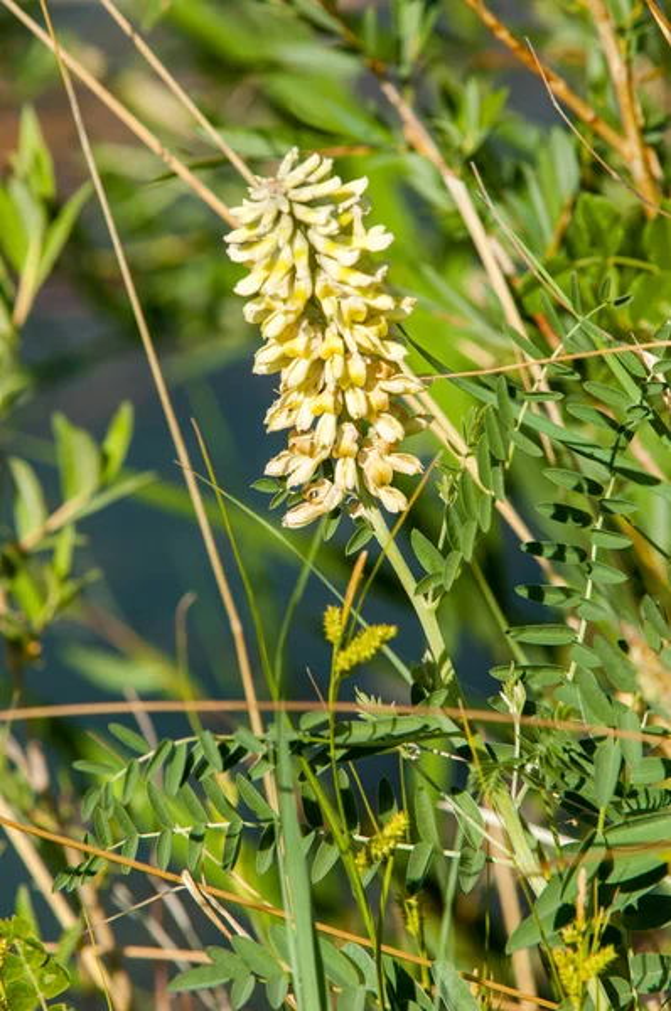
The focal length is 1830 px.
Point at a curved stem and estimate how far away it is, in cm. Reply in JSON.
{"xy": [415, 600], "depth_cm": 52.4}
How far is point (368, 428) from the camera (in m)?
0.538
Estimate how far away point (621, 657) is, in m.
0.526
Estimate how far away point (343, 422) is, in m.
0.527
